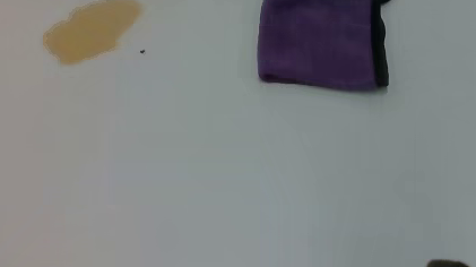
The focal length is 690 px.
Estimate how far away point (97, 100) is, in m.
0.565
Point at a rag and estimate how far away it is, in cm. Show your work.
Position in the image: (322, 33)
Edge pixels: (259, 23), (385, 36)
Span in the image = √((385 − 259)² + (36 − 23)²) = 127 px
Actual span ≈ 11.2 cm
Depth = focal length × actual span / span in the image = 690 × 11.2 / 127 = 60.9 cm
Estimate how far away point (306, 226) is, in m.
0.516
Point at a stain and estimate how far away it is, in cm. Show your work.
Position in the image: (92, 28)
Edge pixels: (46, 48), (143, 9)
Span in the image = √((143 − 46)² + (48 − 9)²) = 105 px
Actual span ≈ 8.8 cm
Depth = focal length × actual span / span in the image = 690 × 8.8 / 105 = 57.8 cm
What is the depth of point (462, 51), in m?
0.624
